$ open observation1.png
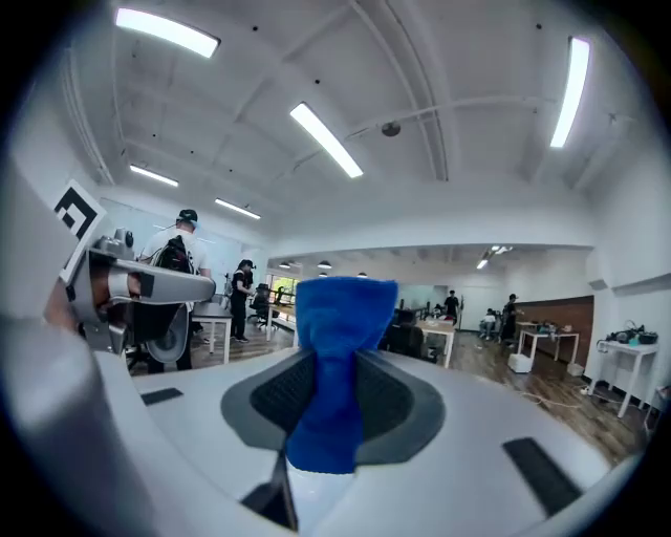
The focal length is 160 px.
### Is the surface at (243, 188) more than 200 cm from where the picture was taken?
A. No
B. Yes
B

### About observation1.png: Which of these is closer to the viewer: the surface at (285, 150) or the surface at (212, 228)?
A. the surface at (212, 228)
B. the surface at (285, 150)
B

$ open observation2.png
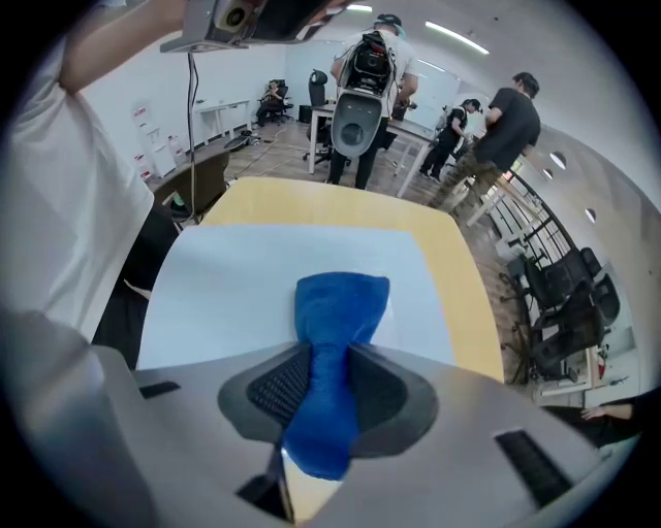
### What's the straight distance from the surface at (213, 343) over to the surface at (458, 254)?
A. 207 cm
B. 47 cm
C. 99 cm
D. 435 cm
B

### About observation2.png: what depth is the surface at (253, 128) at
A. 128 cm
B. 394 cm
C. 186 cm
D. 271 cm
D

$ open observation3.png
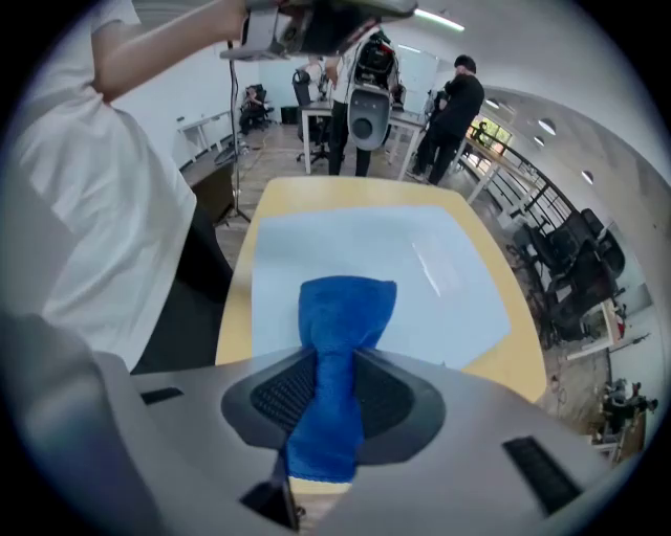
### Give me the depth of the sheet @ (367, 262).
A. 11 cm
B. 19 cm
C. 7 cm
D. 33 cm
B

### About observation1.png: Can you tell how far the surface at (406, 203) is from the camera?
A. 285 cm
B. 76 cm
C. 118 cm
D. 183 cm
A

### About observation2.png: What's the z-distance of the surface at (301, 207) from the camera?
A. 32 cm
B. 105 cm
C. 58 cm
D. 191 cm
A

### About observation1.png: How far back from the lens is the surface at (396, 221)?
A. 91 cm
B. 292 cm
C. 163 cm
B

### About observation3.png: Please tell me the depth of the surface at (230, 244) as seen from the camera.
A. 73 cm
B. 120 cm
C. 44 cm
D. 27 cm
B

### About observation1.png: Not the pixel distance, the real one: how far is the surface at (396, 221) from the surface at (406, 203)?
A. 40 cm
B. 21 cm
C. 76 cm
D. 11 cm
A

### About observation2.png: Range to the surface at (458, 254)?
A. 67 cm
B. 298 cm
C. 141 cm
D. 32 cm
D

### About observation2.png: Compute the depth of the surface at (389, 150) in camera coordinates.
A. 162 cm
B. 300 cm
B

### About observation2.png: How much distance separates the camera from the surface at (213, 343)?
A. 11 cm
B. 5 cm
A

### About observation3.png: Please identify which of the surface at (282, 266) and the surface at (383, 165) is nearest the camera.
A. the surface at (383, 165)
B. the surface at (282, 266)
B

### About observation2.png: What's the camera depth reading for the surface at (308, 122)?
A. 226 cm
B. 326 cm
B

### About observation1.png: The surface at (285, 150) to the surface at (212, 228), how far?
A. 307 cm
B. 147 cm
A

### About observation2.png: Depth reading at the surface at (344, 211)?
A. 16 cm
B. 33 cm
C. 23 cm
B

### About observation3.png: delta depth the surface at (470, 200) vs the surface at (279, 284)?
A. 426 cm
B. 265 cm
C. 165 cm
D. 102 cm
C

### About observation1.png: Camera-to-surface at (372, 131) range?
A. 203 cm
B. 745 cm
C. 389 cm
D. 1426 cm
A

